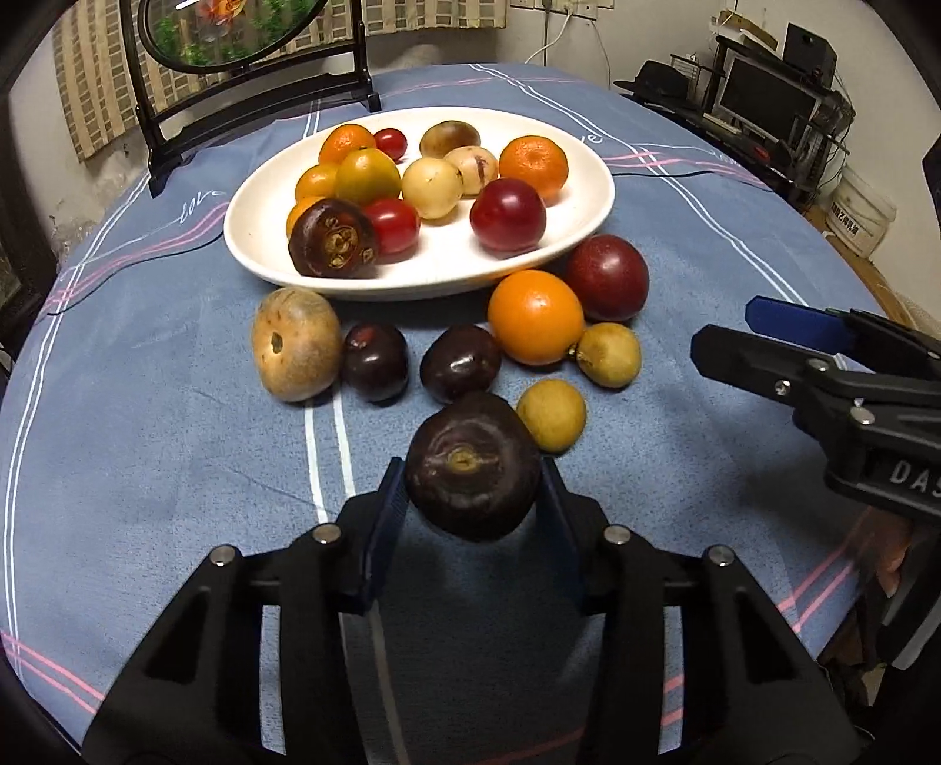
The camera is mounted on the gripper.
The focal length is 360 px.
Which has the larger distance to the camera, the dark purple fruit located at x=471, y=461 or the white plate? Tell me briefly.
The white plate sits farther back.
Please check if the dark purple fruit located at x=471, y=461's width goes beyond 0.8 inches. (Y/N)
Y
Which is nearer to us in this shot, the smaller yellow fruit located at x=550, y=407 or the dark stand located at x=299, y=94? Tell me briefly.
Pretty sure it's the smaller yellow fruit.
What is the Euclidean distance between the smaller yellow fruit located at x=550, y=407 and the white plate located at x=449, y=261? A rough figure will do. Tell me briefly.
Somewhere around 4 inches.
